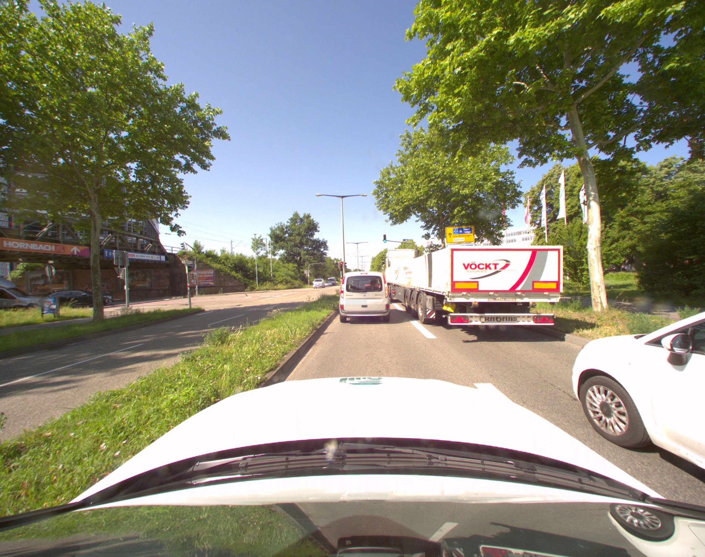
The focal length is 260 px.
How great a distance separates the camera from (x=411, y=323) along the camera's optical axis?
885 cm

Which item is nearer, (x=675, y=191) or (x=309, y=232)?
(x=675, y=191)

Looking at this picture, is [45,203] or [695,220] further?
[45,203]

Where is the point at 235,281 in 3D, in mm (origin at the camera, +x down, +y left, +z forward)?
(805, 20929, 45280)

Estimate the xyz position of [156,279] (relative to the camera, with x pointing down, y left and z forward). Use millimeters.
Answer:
(339, 30078, 39537)

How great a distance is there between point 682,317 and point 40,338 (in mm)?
13616

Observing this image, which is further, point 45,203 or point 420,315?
point 45,203

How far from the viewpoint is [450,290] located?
590cm

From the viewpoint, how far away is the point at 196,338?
7.79 metres

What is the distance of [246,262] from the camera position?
52975 mm

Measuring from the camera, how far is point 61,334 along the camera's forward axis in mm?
8800

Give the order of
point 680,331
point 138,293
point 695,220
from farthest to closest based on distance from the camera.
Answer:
point 138,293 → point 695,220 → point 680,331

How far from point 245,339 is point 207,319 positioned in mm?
8597

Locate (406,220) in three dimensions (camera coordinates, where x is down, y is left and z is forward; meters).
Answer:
(-4.55, -4.05, 21.61)

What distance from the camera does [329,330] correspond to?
778 centimetres

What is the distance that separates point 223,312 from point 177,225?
5.70 meters

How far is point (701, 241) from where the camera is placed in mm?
10079

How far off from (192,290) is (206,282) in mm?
2219

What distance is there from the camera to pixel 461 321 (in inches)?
244

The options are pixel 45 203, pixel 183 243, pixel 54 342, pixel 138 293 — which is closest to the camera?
pixel 54 342

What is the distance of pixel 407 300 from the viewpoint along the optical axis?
11.5 m

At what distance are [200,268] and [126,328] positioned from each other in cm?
3634

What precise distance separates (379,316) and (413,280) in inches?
71.5
